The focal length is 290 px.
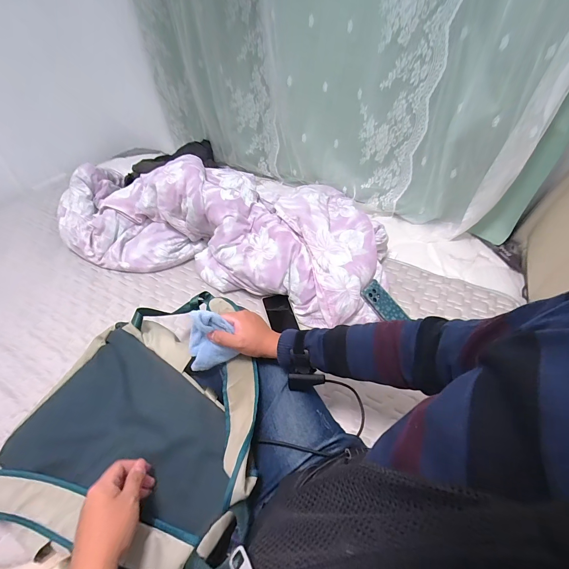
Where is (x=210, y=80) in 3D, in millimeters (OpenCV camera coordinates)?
(-319, -879, 1267)

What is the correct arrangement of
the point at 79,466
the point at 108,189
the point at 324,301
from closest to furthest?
the point at 79,466 < the point at 324,301 < the point at 108,189

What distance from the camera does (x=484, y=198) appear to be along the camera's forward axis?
97.7cm

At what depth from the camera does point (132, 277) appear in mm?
963

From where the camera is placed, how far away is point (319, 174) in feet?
4.12

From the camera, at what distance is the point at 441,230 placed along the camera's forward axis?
1122 millimetres

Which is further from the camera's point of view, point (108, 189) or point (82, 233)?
point (108, 189)

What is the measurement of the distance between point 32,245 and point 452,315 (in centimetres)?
148.2

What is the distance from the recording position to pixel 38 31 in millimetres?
1382

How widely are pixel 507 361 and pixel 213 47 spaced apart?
4.767ft

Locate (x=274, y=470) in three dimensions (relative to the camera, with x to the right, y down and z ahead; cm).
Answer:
(-1.7, 30.3, 47.9)

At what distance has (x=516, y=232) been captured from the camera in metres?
1.09

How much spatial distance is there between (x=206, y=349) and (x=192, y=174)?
1.857 ft

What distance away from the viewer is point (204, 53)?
120.7cm

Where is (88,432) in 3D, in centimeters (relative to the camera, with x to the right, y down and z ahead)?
(-35.9, 27.2, 54.1)

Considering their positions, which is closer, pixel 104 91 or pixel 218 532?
pixel 218 532

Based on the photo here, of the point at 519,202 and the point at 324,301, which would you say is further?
the point at 519,202

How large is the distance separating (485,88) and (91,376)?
1256 mm

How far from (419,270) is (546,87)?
571mm

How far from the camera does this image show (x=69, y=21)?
134.6 centimetres

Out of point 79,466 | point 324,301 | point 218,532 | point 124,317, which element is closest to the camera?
point 218,532

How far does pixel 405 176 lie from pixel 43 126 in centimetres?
204.3

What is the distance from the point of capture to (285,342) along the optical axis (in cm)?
55.3
